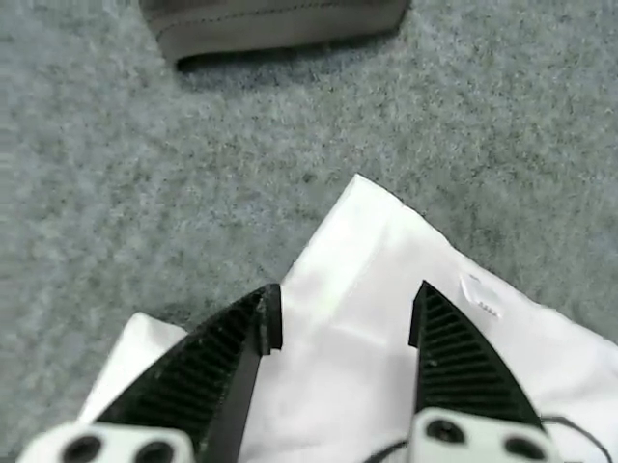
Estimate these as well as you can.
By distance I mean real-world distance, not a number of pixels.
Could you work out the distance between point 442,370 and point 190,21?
approx. 12.7 cm
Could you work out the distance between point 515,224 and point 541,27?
approx. 8.1 cm
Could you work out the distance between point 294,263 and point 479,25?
approx. 11.8 cm
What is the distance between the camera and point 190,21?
approx. 14.3 cm
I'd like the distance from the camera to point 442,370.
approx. 9.4 cm
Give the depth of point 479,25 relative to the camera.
approx. 17.2 cm
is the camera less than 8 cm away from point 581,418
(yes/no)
no
